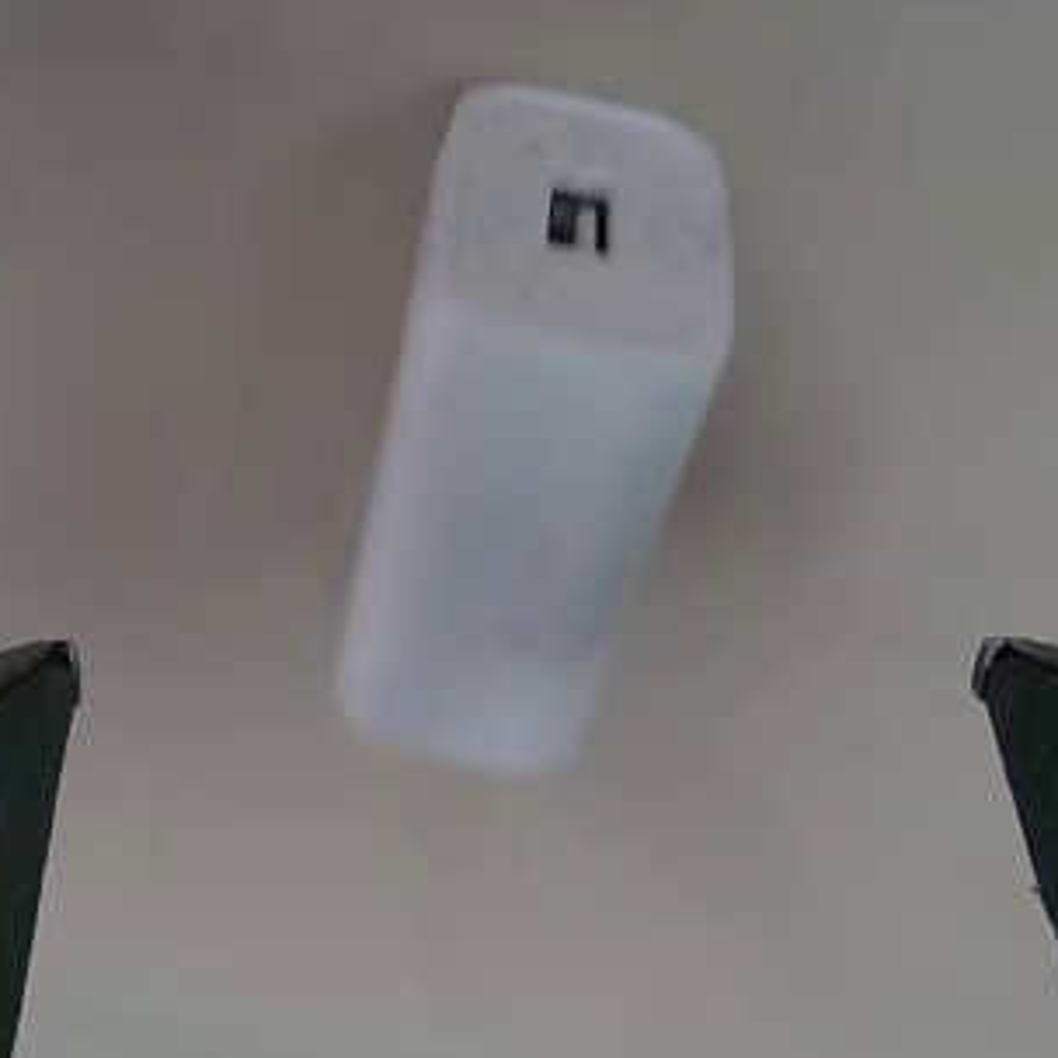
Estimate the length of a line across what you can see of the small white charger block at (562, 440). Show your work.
Real size ~ 2.4 cm
Endpoints: (391, 406), (684, 465)
Size in pixels = sqrt((684 - 391)**2 + (465 - 406)**2) = 299 px
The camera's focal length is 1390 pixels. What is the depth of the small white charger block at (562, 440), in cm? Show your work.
Distance from the camera = focal length * real size / size in pixels = 1390 * 2.4 / 299 = 11.2 cm
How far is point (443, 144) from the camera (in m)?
0.111
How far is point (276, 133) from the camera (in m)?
0.121
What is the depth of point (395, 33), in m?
0.114
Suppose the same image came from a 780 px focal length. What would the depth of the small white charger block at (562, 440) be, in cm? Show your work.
Distance from the camera = focal length * real size / size in pixels = 780 * 2.4 / 299 = 6.3 cm
